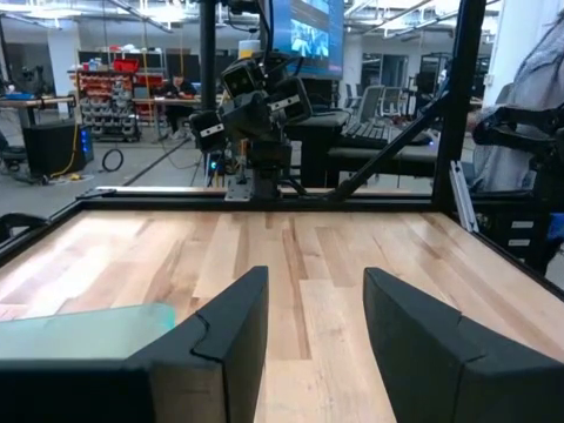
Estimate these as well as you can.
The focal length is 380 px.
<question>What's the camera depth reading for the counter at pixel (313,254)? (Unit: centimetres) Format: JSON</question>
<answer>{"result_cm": 42.9}</answer>
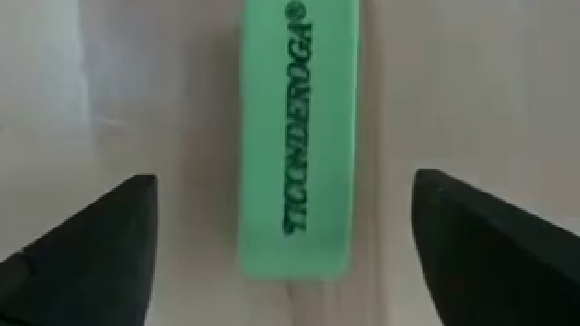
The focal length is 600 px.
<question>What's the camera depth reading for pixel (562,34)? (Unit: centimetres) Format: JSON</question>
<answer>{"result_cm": 12.1}</answer>
